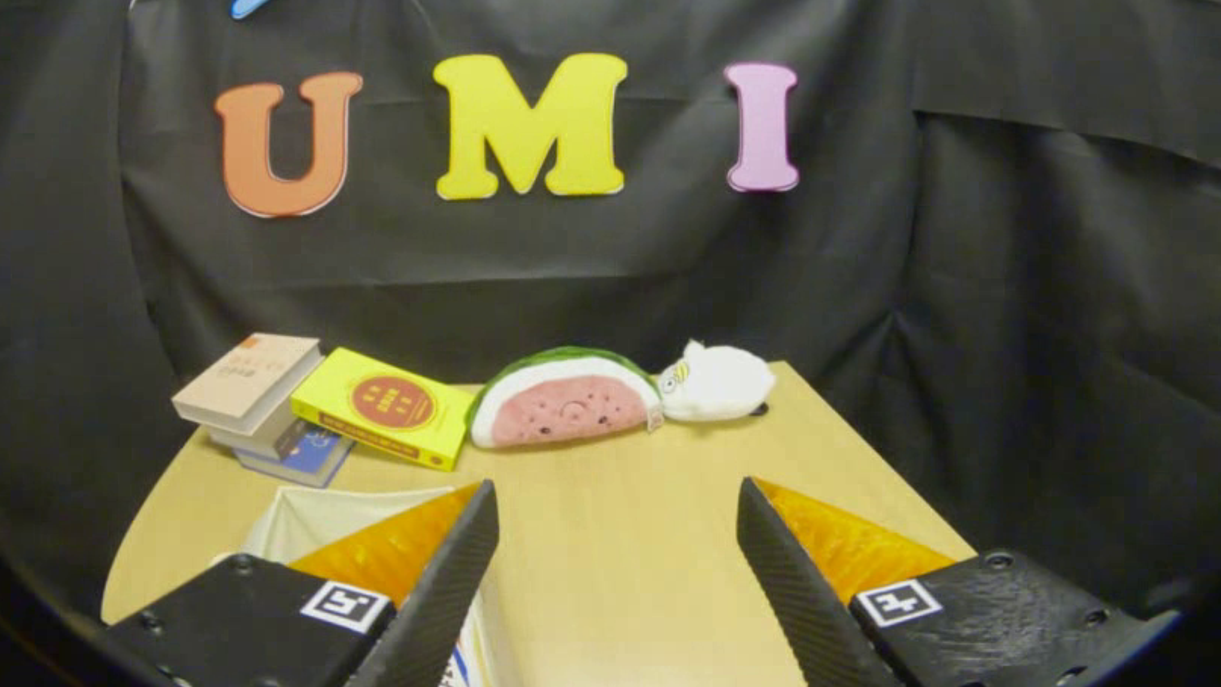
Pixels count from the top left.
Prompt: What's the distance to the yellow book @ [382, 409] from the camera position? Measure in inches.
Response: around 24.6 in

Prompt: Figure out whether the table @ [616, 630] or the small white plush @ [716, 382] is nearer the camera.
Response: the table

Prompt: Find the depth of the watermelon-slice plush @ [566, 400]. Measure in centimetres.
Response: around 68.3 cm

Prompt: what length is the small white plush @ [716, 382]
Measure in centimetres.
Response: around 19.2 cm

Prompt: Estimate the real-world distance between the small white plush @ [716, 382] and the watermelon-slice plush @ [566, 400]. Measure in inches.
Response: around 9.1 in

